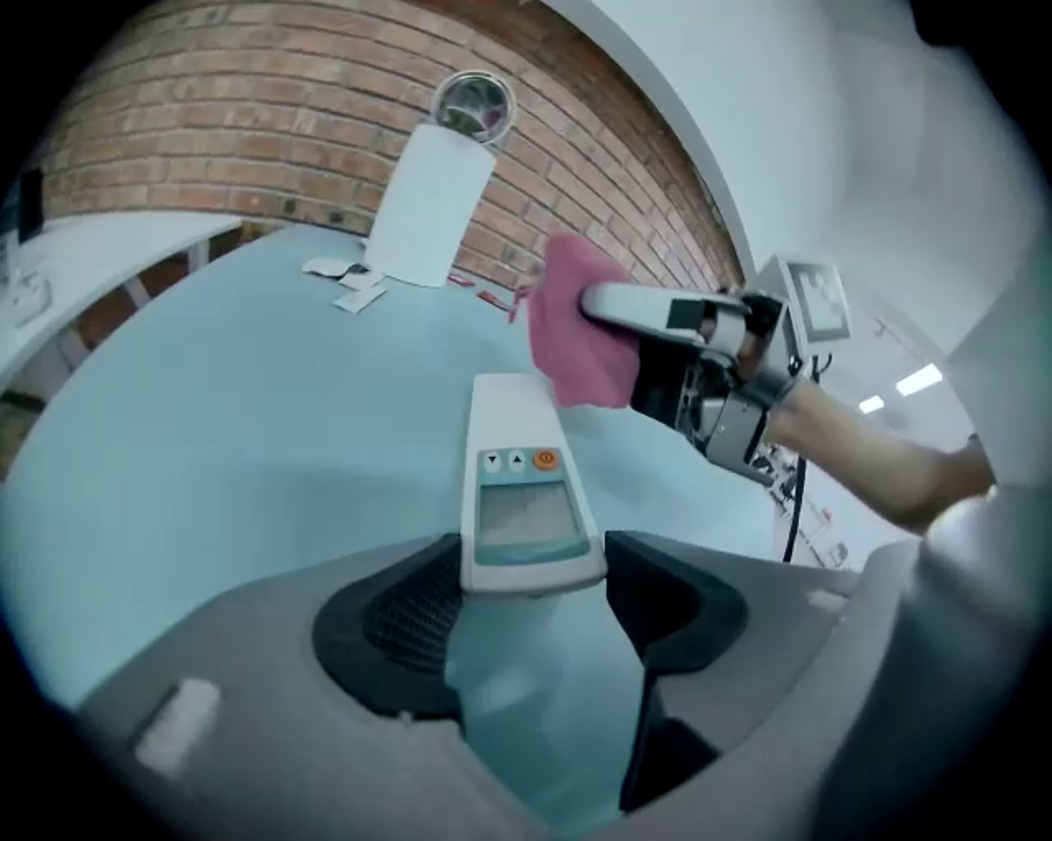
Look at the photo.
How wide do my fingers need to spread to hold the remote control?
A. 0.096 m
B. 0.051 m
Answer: B.
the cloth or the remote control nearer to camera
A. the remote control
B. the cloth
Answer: A.
